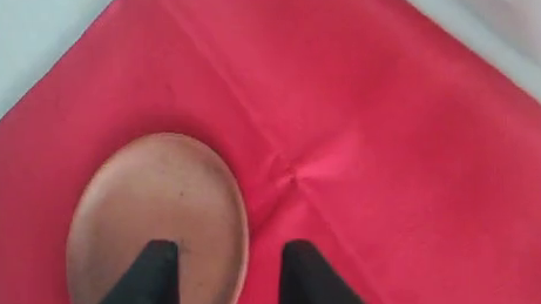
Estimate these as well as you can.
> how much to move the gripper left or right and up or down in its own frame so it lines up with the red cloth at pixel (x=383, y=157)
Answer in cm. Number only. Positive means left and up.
(-8.7, -5.7)
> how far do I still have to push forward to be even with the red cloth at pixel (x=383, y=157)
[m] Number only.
0.191
